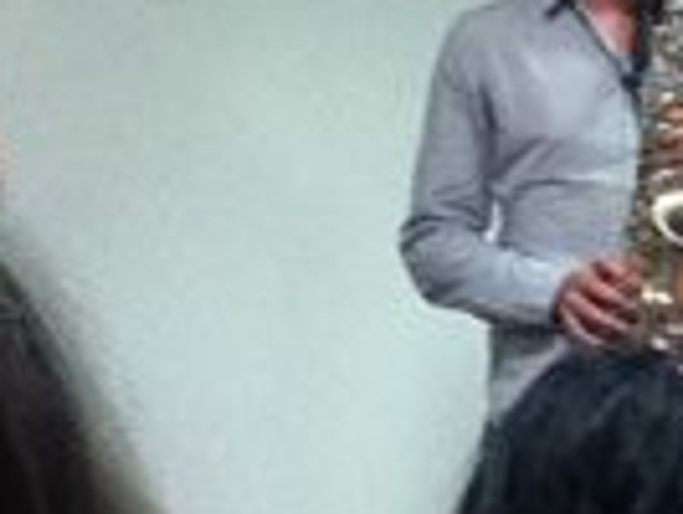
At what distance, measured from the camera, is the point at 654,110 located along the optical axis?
4.69 metres

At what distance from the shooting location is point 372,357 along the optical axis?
5551 millimetres

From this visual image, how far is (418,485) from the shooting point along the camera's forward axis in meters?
5.60

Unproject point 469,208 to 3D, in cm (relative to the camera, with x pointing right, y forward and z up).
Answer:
(14, 482, 5)

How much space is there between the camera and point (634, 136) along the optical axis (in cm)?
475

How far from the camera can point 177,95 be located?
5383 millimetres

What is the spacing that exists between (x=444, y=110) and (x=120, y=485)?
327 centimetres

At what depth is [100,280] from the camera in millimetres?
5364

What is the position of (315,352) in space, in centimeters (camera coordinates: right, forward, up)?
(-3, 552, -12)

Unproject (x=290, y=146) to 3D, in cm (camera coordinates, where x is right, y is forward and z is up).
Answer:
(-7, 547, 14)

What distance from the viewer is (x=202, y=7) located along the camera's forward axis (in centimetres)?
539

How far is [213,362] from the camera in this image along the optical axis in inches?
215

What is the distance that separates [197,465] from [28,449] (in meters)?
3.90

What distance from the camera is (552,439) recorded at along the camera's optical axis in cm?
267

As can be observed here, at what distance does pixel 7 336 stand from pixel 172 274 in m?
3.84
